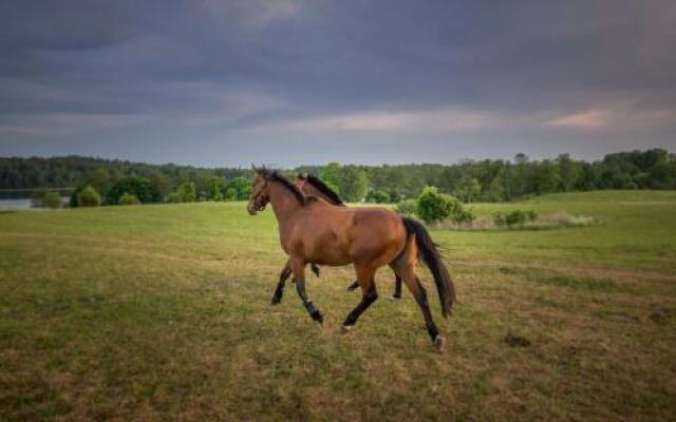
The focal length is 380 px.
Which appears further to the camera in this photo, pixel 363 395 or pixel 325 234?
pixel 325 234

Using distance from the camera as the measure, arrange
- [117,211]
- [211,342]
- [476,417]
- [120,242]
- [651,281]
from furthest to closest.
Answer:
[117,211] > [120,242] > [651,281] > [211,342] > [476,417]

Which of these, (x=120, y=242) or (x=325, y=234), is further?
(x=120, y=242)

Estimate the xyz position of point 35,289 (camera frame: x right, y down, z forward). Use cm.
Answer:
(-686, 178, 872)

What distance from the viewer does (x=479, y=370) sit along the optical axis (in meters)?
5.08

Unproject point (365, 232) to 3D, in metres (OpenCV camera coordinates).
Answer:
(0.44, 0.34, 6.03)

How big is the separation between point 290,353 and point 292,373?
0.59 m

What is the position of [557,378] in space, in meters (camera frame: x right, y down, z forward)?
(2.79, 2.13, 4.89)

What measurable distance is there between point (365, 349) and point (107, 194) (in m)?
78.1

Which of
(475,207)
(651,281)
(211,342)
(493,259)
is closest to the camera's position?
(211,342)

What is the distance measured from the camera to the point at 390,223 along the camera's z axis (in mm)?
6051

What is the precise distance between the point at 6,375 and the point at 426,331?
19.3 ft

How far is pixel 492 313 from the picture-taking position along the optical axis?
7.47m

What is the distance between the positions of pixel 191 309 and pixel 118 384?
2.90 m

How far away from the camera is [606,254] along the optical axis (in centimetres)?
1544

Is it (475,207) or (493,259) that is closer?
(493,259)

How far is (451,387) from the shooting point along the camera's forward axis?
183 inches

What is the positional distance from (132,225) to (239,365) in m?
26.3

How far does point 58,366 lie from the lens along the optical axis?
5.06 meters

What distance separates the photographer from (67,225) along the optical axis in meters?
25.9

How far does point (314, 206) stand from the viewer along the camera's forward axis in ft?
22.6

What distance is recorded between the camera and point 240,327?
6543mm

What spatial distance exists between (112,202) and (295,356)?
75.9m
